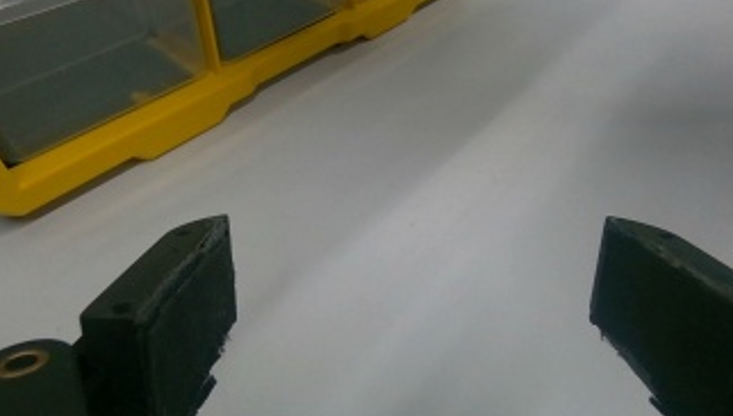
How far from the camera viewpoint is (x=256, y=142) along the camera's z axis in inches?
11.40

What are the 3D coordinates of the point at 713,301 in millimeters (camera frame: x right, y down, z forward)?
(49, 13, 69)

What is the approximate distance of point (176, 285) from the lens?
0.238ft

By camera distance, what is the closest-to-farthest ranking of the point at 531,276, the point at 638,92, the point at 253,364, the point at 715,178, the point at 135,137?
the point at 253,364, the point at 531,276, the point at 135,137, the point at 715,178, the point at 638,92

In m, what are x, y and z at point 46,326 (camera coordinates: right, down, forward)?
(-0.133, 0.049, 0.203)

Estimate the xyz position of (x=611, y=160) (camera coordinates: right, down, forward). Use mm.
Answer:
(147, -29, 295)

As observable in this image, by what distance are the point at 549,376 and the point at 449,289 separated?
55 millimetres

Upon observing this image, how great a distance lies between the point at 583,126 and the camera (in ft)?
1.037

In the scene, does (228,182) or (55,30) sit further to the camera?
(228,182)

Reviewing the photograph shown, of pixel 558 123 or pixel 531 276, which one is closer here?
pixel 531 276

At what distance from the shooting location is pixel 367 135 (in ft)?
0.981

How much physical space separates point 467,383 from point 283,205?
0.125 meters

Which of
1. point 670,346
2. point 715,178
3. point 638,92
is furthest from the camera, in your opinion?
point 638,92

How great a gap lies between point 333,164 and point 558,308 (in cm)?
13.9

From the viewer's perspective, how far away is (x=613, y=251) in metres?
0.089

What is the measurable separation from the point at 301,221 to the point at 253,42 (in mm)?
130

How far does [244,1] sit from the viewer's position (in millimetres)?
286

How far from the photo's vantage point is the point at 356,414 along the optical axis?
7.28 inches

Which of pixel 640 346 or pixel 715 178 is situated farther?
pixel 715 178

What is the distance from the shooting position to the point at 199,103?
0.281m

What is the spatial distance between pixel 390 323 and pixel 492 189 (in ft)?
0.341

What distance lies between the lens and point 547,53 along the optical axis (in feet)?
1.238

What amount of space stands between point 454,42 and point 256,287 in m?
0.258
